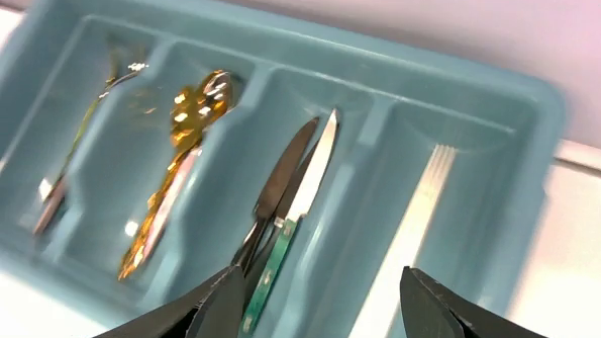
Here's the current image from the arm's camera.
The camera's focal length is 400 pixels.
The side of the gripper that the gold spoons at (192, 119) is on is the left.
Ignoring sideways offset, the gold spoons at (192, 119) are ahead of the fingertips along the gripper's axis by 26.9cm.
